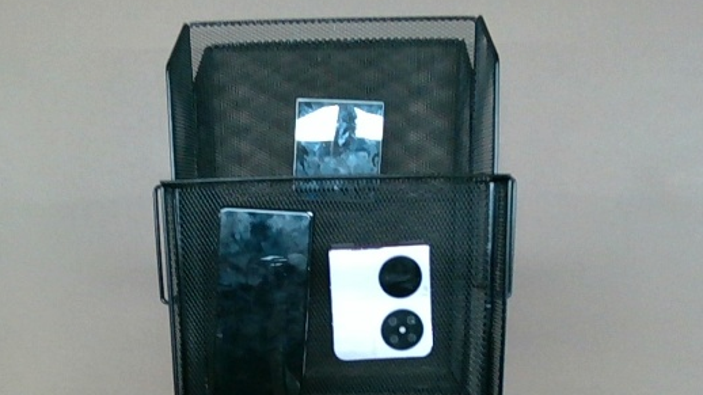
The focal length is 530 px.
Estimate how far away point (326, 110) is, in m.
0.499
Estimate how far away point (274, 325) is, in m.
0.415
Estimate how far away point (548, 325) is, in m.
0.534
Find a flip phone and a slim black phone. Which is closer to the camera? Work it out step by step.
Flip phone: at (338, 137), depth ≈ 50.0 cm
Slim black phone: at (263, 306), depth ≈ 41.3 cm
Compare the depths: 41.3 < 50.0
Closer: slim black phone
